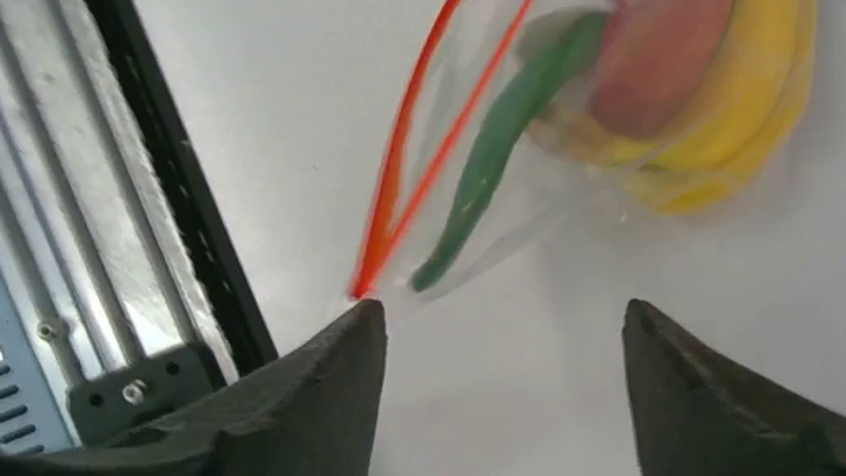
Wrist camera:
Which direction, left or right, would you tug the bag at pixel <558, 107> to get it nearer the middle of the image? left
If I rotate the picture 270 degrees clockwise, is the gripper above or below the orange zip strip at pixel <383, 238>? above
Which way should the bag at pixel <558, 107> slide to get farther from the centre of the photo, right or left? right
